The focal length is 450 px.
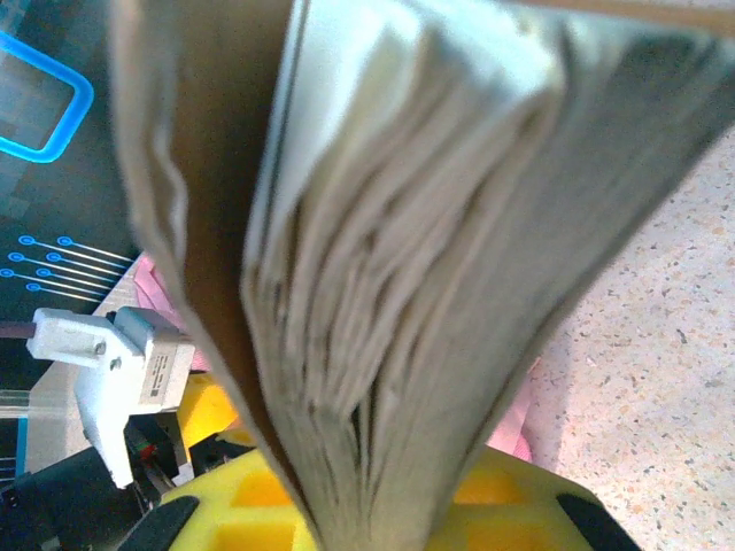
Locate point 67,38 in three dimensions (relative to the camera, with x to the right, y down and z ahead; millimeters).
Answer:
(-302, -242, 445)

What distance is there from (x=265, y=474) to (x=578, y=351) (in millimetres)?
231

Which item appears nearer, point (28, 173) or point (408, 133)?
point (408, 133)

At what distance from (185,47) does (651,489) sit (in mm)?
266

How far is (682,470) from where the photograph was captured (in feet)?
0.699

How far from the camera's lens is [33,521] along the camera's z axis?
0.197 metres

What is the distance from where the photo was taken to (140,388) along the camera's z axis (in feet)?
0.659

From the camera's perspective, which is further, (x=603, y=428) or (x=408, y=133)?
(x=603, y=428)

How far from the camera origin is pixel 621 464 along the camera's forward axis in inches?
9.02

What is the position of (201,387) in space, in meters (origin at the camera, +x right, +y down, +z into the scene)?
(-0.104, 0.066, 0.277)

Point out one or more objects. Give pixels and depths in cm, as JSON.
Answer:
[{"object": "book", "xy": [402, 287], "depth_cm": 5.0}]

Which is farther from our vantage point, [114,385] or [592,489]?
[592,489]

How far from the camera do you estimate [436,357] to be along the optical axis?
0.051 meters

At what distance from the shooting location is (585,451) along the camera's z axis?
241mm

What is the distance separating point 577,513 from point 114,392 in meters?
0.196

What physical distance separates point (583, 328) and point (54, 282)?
28.87 inches

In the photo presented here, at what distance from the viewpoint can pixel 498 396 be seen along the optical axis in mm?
55

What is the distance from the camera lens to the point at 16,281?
2.135 feet
